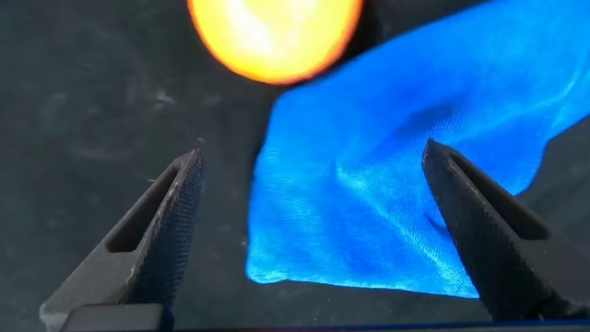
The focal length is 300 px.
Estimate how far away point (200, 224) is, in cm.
18.9
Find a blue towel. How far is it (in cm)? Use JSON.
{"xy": [405, 166], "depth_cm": 15.1}
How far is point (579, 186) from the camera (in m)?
0.202
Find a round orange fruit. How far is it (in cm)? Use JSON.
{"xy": [275, 37], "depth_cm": 11.4}
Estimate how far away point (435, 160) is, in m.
0.113
